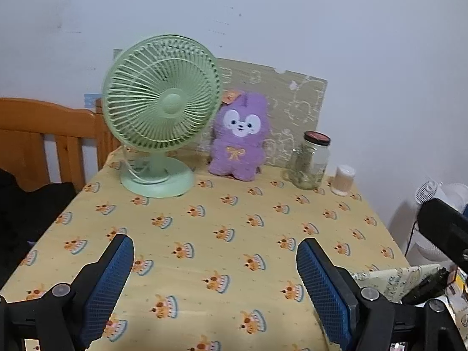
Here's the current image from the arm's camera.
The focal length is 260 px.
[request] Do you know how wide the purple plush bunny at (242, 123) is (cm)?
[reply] 12.6 centimeters
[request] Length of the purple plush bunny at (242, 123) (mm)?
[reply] 220 millimeters
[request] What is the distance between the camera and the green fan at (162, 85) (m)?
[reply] 0.396 meters
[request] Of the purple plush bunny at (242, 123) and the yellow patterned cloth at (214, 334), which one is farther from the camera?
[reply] the purple plush bunny
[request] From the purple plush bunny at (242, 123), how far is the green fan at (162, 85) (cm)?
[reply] 27.4 centimeters
